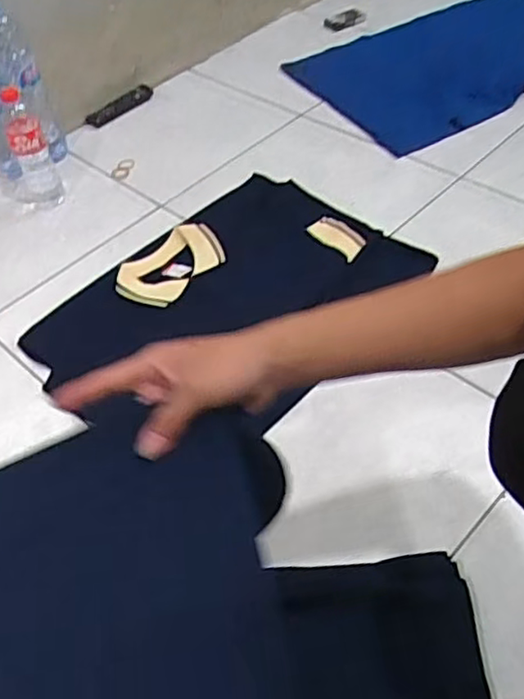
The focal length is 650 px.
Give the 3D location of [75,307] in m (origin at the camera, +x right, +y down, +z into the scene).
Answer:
(-0.306, -0.069, 1.068)

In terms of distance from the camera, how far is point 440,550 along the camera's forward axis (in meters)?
0.736

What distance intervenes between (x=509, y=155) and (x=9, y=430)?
921mm

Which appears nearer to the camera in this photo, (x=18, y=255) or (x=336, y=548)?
(x=336, y=548)

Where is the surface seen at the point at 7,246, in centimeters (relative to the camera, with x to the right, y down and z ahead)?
(-46.9, -19.0, 120.0)

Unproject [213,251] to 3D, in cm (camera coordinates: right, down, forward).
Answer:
(-7.9, -15.9, 106.3)

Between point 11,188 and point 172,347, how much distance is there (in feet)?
3.237

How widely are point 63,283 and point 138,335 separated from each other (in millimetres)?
197

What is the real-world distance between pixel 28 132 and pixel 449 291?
3.038 ft

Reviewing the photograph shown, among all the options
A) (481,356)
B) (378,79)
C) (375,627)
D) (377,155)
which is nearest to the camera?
(481,356)

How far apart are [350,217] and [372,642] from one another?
658mm

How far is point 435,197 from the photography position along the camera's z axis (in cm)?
108.7

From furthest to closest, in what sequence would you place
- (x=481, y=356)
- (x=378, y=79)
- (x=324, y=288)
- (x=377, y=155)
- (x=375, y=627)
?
1. (x=378, y=79)
2. (x=377, y=155)
3. (x=324, y=288)
4. (x=375, y=627)
5. (x=481, y=356)

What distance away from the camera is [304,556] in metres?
0.746

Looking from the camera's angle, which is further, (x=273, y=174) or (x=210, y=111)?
(x=210, y=111)

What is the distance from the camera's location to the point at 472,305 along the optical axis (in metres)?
0.498

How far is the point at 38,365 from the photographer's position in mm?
994

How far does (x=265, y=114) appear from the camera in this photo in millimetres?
1396

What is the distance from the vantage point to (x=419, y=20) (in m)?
1.395

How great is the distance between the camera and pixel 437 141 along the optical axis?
3.776 feet

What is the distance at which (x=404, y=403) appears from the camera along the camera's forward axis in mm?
855

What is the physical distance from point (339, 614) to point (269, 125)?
1.050m

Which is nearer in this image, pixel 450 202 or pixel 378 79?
pixel 450 202
